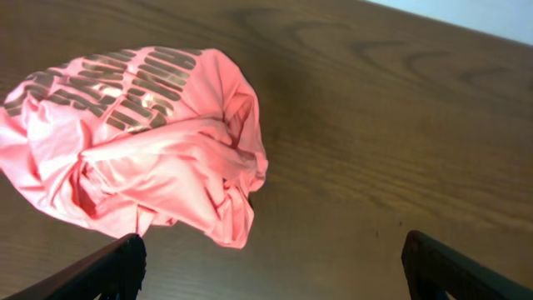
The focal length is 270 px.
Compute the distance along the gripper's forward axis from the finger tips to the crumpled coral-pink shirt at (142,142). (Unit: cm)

20.8

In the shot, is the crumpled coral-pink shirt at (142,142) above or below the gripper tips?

above

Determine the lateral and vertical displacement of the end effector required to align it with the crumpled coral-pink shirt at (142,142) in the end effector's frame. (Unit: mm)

left 143, down 54

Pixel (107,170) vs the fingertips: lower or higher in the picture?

higher

